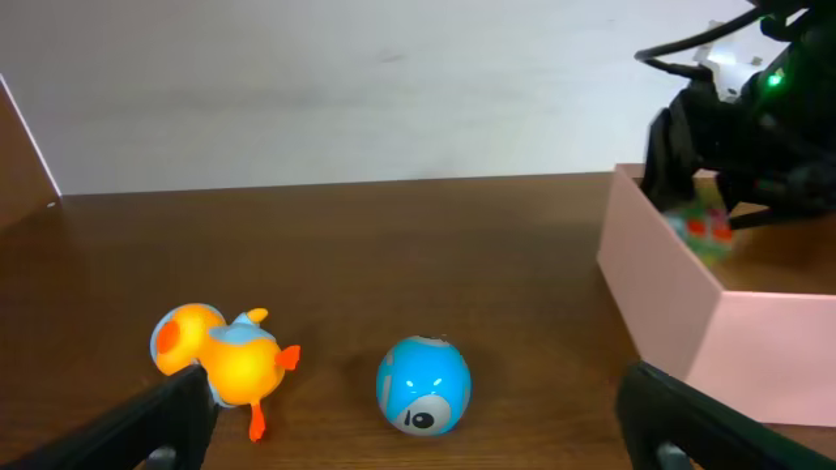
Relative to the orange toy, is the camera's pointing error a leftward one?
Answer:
No.
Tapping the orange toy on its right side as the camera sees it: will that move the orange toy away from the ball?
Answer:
Yes.
